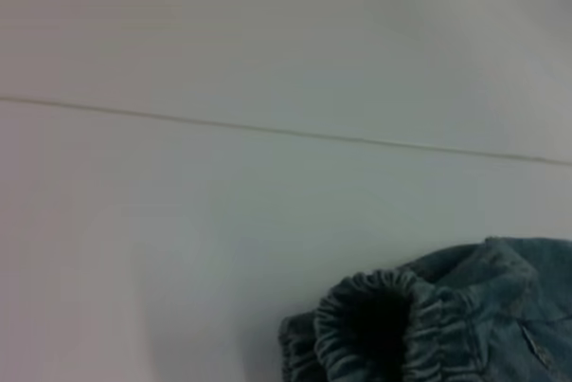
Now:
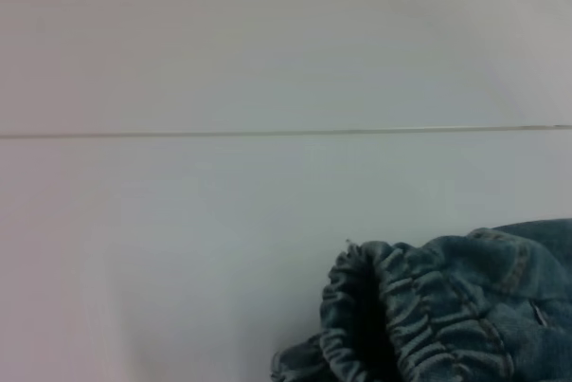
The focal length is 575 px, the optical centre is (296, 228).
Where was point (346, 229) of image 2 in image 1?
[338, 231]
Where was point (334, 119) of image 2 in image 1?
[335, 129]
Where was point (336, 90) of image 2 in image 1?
[338, 102]
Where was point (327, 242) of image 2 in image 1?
[322, 239]
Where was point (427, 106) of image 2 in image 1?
[420, 127]
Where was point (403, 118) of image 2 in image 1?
[398, 135]
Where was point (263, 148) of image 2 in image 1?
[269, 147]
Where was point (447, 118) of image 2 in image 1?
[437, 139]
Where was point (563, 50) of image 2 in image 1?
[546, 90]
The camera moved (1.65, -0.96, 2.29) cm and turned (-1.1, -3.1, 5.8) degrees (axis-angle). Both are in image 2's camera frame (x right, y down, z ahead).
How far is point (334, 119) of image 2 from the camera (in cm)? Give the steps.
Same point in image 1: (335, 129)
Lens distortion: small
With the camera's turn undone = (335, 129) rotated by (1.1, 3.1, -5.8) degrees = (356, 112)
Disparity in x = 356 − 334 = 22 px
Pixels from centre = 356 − 296 = 60 px
Depth = (focal length × move right − pixels from centre × move ahead) ÷ disparity = (575 × 1.65 − 60 × 2.29) ÷ 22 = (948.75 − 137.4) ÷ 22 = 811.35 ÷ 22 = 36.9 cm
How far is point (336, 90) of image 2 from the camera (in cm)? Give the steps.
Same point in image 1: (338, 102)
Lens distortion: small
With the camera's turn undone = (338, 102) rotated by (1.1, 3.1, -5.8) degrees = (356, 85)
Disparity in x = 356 − 336 = 20 px
Pixels from centre = 356 − 296 = 60 px
Depth = (focal length × move right − pixels from centre × move ahead) ÷ disparity = (575 × 1.65 − 60 × 2.29) ÷ 20 = (948.75 − 137.4) ÷ 20 = 811.35 ÷ 20 = 40.6 cm
